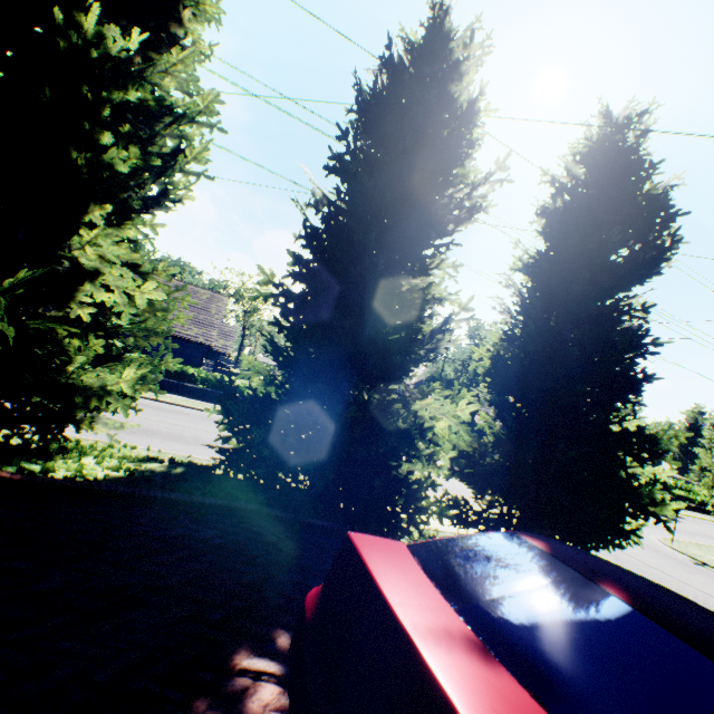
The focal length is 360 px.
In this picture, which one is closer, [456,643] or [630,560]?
[456,643]

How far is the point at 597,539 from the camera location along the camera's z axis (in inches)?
260

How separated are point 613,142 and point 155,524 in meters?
11.4

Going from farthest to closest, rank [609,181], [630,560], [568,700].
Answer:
1. [630,560]
2. [609,181]
3. [568,700]

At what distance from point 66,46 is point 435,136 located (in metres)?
5.53

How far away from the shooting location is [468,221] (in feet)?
24.4

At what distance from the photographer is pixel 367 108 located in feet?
23.4

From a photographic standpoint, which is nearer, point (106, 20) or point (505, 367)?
point (106, 20)

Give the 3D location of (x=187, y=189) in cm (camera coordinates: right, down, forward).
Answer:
(-308, -306, 651)

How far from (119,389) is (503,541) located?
17.6 ft

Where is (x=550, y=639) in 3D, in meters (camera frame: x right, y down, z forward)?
(0.82, 1.20, 1.52)

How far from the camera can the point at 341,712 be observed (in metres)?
1.49

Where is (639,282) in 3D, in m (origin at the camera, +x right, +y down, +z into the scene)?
(7.13, -1.87, 9.00)

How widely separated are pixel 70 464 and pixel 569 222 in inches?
441

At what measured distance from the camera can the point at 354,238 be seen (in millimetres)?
6629

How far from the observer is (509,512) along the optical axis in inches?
364

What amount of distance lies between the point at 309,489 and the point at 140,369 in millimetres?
3600

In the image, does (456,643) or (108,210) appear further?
(108,210)

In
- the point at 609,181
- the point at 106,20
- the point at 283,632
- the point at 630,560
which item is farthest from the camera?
the point at 630,560

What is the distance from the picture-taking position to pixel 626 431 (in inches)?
309

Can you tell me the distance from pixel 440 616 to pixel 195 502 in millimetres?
3929

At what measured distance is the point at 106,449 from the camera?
5.35 meters

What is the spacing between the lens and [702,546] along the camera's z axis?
19609 millimetres
